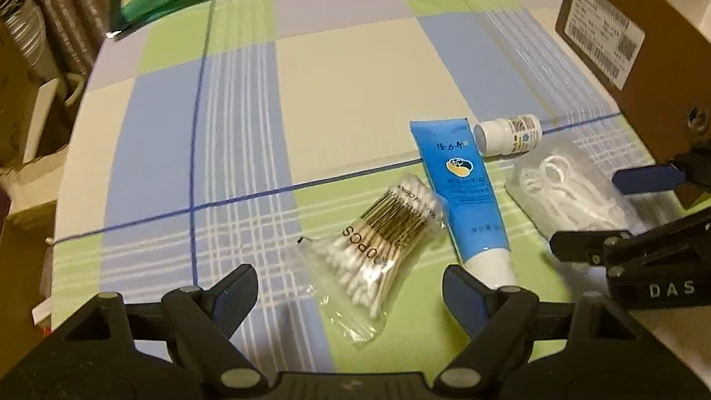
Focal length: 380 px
| estimated depth of the cotton swab bag | 19.6 cm. |
| more distant of the blue tube / the worktop | The worktop. |
| depth of the small white bottle | 24.2 cm. |
| the small white bottle measured width | 2.6 cm. |
